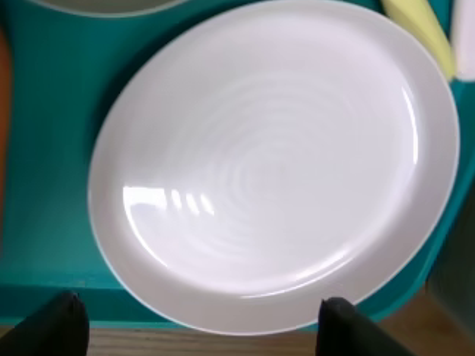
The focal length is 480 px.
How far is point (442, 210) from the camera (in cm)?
25.4
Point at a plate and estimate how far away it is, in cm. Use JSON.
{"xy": [276, 161], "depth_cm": 24.6}
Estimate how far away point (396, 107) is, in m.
0.238
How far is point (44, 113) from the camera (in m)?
0.219
